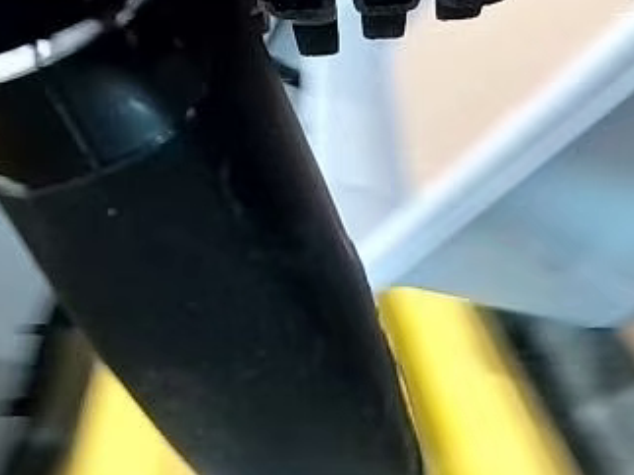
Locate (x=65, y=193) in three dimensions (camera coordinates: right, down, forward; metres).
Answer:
(-0.022, -0.004, 0.053)

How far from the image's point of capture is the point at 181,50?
5.0 cm

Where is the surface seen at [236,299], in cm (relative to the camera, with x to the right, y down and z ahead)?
(-0.8, 0.6, 6.1)

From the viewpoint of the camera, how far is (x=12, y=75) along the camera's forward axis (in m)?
0.048

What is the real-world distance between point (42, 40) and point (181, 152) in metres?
0.014

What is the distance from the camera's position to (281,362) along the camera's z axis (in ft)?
0.221

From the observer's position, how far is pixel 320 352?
6.9cm

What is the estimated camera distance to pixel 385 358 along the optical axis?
0.080 metres

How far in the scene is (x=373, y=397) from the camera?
7.7 cm

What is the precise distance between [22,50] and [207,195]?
19 mm

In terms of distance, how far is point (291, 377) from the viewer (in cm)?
6.9

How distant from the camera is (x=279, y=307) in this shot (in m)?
0.064

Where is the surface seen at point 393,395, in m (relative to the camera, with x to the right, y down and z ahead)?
(0.010, 0.021, 0.082)

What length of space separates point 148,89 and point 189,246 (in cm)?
1.5

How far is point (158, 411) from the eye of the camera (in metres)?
0.071
